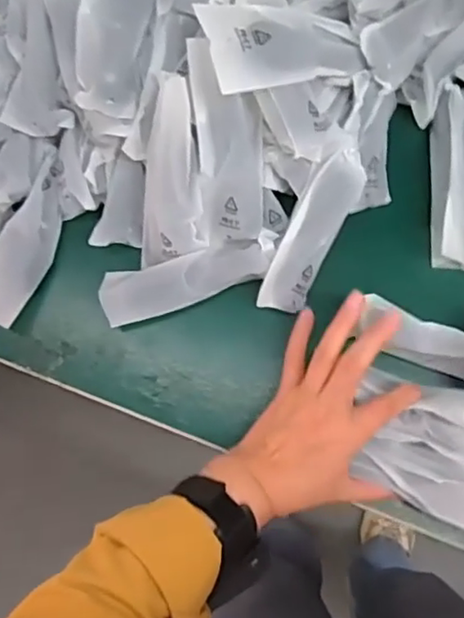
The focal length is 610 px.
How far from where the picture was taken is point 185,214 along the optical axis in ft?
1.597

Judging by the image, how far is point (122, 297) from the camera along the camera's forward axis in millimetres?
501

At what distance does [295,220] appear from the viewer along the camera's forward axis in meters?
0.482

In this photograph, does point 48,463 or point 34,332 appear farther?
point 48,463

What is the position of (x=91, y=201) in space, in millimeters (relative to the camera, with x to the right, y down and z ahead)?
(-116, -88, 511)

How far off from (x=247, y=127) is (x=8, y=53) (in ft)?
0.675

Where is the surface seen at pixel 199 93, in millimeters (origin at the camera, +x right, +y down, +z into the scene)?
(-24, -159, 458)

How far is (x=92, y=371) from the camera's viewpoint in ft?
1.707

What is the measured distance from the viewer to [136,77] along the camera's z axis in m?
0.475

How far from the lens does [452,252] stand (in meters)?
0.488

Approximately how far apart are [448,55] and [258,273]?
232 mm

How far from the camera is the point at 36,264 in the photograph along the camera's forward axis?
517 millimetres

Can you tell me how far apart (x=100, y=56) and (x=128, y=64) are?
2.1 centimetres

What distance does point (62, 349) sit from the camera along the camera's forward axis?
1.716ft

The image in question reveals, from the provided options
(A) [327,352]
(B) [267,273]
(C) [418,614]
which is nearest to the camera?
(A) [327,352]

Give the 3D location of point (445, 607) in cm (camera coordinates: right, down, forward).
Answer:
(24.5, 34.3, 69.0)

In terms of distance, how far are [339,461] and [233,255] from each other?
18.0cm

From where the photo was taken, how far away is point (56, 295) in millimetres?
530

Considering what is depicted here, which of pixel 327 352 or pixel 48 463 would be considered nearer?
pixel 327 352

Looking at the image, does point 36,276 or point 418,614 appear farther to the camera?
point 418,614

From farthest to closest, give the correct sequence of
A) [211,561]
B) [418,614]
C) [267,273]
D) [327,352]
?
1. [418,614]
2. [267,273]
3. [327,352]
4. [211,561]

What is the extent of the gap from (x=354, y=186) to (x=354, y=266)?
0.550ft

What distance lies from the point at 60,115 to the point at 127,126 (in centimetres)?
6.8
